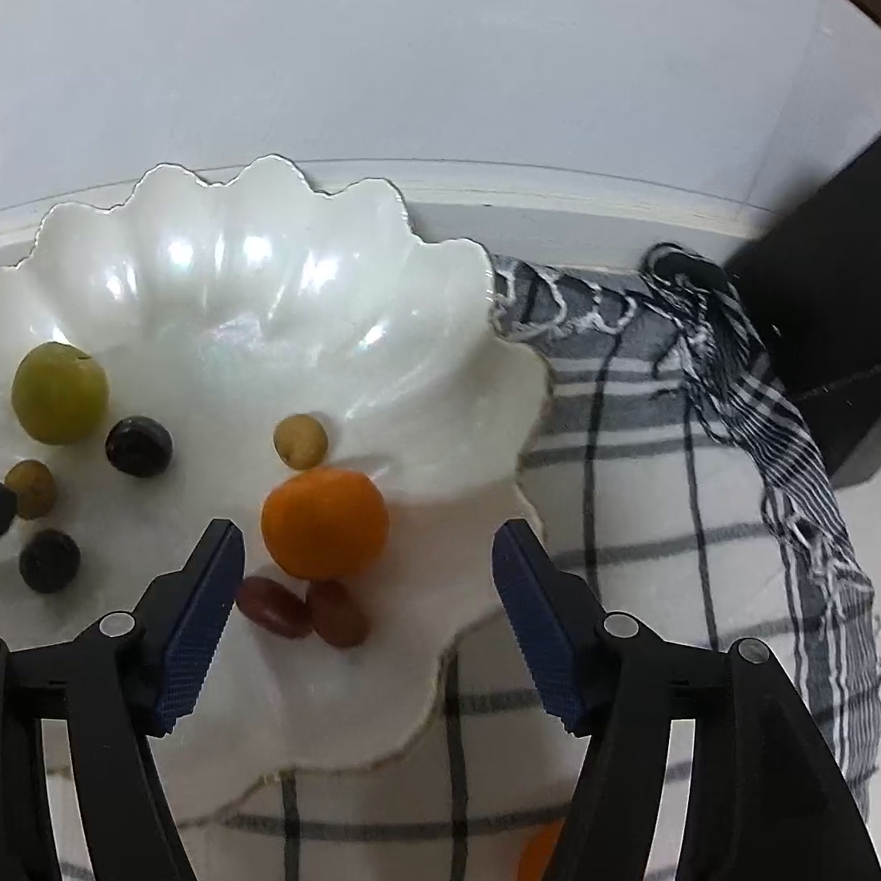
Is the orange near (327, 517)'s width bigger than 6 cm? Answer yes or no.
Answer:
no
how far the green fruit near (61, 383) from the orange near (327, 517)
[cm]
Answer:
13.0 cm
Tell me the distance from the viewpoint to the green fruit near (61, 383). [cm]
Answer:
18.3 cm
